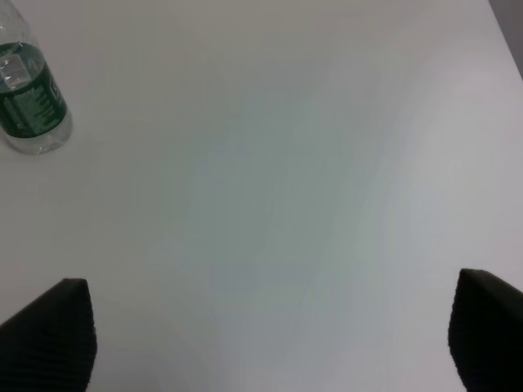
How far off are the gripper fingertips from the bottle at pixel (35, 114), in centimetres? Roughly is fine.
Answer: roughly 30 centimeters
